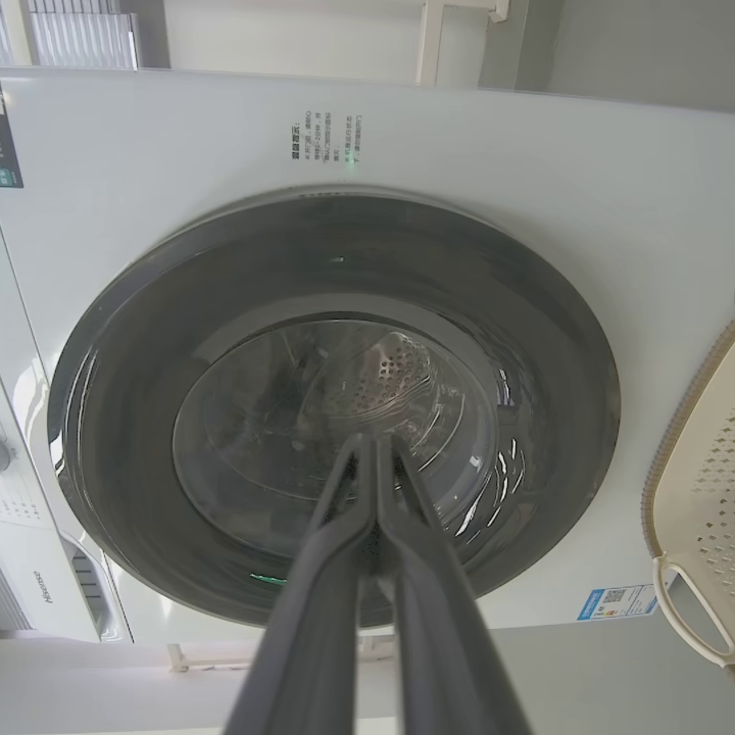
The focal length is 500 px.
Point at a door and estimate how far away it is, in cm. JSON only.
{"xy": [118, 337], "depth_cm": 35.0}
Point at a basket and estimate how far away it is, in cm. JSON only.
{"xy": [730, 429], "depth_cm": 48.6}
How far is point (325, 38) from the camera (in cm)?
110.2
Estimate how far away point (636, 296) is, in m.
0.421
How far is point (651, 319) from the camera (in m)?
0.434
